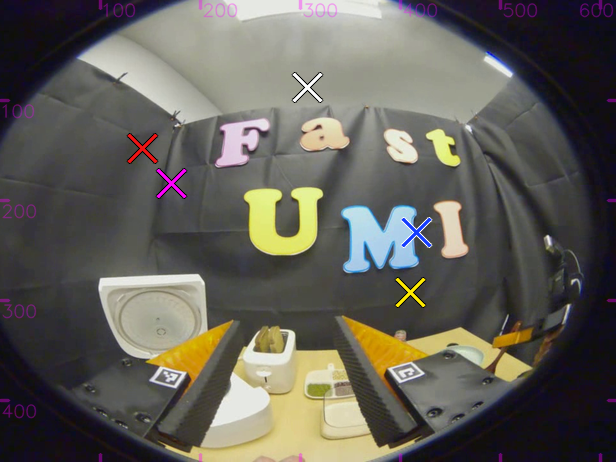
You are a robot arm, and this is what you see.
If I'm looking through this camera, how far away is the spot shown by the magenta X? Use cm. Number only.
93.0

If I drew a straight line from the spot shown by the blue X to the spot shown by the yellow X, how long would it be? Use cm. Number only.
31.2

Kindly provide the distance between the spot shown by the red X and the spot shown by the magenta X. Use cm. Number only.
30.6

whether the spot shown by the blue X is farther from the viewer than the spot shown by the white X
no

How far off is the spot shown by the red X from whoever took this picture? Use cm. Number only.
75.1

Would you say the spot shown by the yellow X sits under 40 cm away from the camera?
no

